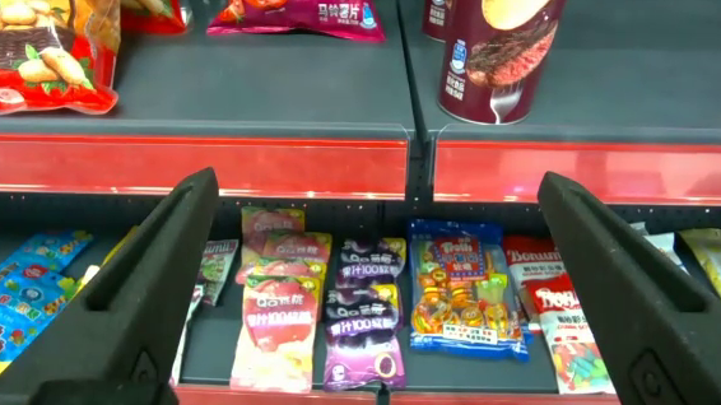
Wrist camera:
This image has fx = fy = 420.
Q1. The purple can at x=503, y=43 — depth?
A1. 0.250m

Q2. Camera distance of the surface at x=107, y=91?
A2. 0.288m

